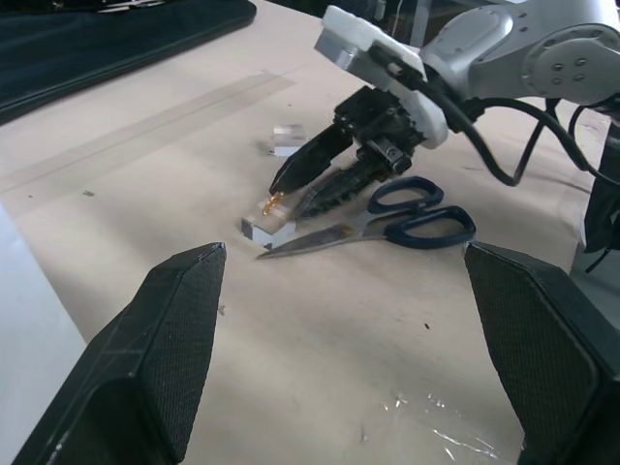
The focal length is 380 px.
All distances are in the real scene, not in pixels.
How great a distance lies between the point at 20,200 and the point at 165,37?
0.30 meters

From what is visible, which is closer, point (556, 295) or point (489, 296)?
point (556, 295)

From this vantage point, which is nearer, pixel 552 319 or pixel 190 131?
pixel 552 319

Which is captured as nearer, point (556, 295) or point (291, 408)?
point (556, 295)

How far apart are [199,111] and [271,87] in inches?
4.04

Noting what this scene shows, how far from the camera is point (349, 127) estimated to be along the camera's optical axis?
265mm

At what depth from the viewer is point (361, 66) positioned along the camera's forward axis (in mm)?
224

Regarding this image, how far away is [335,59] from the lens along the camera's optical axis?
21.9cm

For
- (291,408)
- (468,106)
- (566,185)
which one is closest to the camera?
(291,408)

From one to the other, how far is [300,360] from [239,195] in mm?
152

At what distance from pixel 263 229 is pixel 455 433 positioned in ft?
0.57

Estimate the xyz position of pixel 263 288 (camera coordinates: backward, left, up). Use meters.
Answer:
(-0.250, 0.030, -0.036)

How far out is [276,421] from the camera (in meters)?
0.19

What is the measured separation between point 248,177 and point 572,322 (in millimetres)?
293

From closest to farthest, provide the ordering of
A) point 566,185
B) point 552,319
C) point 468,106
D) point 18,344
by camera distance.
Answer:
point 552,319 < point 18,344 < point 468,106 < point 566,185

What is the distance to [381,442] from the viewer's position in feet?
0.61

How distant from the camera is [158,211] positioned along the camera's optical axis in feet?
0.96

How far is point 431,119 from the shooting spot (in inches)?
9.80

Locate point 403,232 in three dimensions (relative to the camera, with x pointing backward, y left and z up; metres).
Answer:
(-0.289, -0.069, 0.001)

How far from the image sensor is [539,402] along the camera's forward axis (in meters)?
0.07

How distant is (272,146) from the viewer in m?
0.37

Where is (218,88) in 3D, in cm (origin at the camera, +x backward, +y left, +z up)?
(-45.4, 10.8, 17.0)

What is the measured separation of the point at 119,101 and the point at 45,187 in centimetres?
15.3
